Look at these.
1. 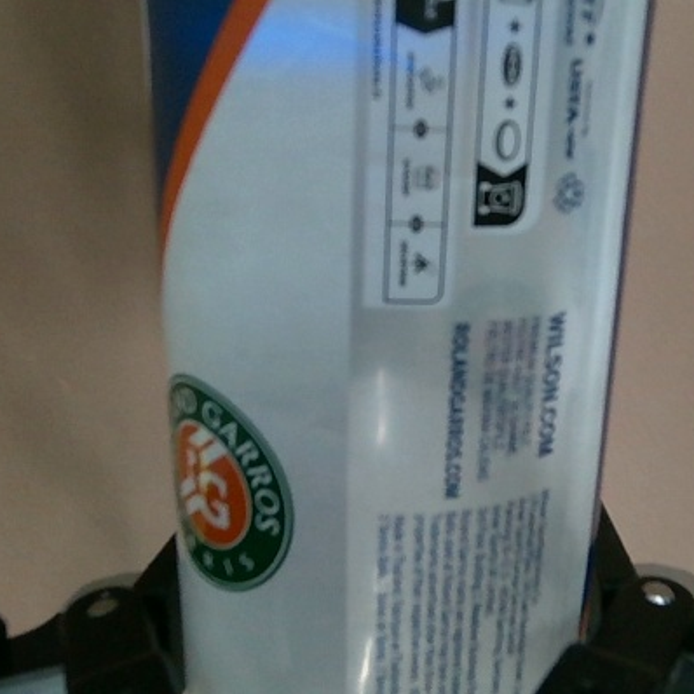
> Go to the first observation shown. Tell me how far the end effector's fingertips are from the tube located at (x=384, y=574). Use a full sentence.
From the end effector fingertips to the tube located at (x=384, y=574) it is 7.4 centimeters.
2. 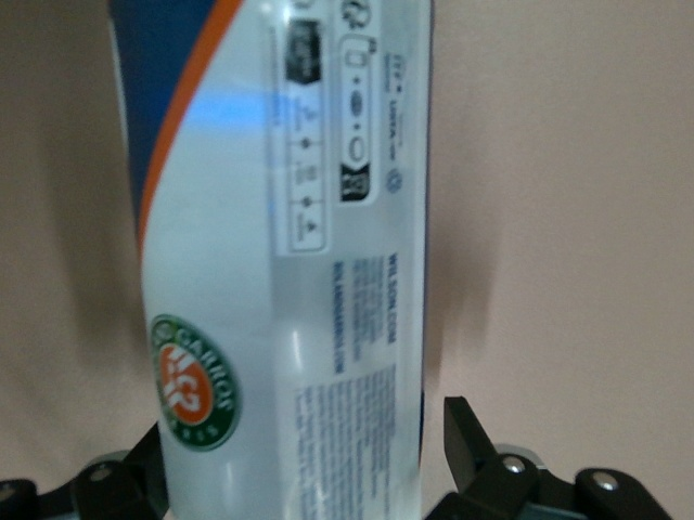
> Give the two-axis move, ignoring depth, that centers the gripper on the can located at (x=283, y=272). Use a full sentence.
The planar move that aligns the end effector with the can located at (x=283, y=272) is 0.3 centimeters left and 6.7 centimeters up.
